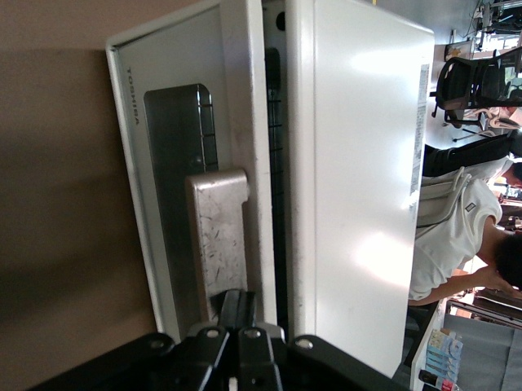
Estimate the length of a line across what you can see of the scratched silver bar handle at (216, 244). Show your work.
Real size ≈ 2.6 cm
Endpoints: (192, 247), (244, 241)
Size in pixels = √((244 − 192)² + (247 − 241)²) = 52 px
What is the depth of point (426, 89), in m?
0.272
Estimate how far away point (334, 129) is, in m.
0.164
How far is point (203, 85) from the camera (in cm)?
16.9
